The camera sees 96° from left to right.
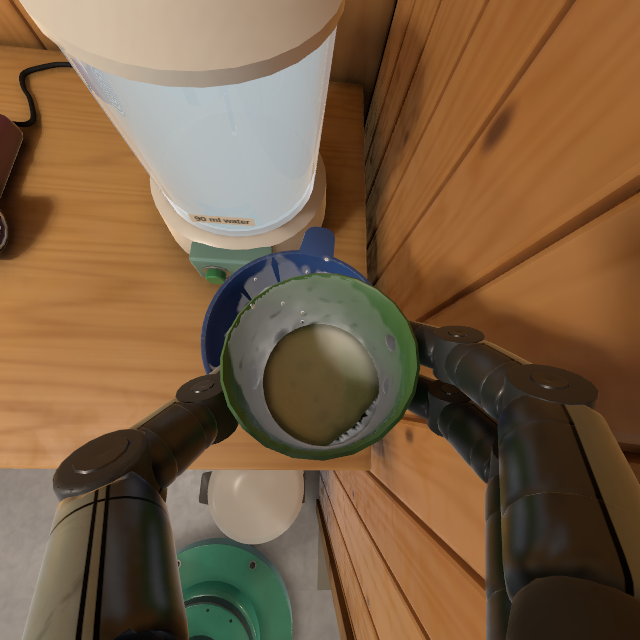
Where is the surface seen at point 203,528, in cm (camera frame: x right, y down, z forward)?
(-41.1, 73.6, 101.2)

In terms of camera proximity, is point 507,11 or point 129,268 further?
point 129,268

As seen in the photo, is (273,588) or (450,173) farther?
(273,588)

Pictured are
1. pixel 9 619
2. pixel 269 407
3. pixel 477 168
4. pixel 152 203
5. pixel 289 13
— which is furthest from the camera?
pixel 9 619

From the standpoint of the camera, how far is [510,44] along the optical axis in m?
0.16

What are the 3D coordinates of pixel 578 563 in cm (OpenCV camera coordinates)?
(3.1, 2.9, 3.4)

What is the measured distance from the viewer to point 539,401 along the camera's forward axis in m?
0.06

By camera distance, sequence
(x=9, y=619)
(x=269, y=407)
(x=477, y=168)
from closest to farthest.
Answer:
(x=269, y=407), (x=477, y=168), (x=9, y=619)

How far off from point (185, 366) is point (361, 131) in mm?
425

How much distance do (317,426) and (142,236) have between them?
36.3cm

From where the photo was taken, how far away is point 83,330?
0.33 meters

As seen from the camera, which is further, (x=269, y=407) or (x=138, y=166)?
(x=138, y=166)

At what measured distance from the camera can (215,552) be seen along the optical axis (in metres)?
0.96

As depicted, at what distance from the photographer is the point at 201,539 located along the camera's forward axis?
100.3 centimetres

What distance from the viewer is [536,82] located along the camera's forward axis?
0.14 metres

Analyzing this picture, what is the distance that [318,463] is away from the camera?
31.4cm

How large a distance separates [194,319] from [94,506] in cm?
30.7

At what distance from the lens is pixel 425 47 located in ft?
0.90

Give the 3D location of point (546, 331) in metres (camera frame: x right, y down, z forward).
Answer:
(0.100, 0.005, 0.127)

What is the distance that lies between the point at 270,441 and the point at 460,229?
0.19 metres

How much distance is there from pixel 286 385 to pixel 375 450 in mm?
297

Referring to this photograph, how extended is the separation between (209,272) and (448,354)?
28.5 centimetres

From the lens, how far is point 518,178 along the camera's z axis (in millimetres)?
147
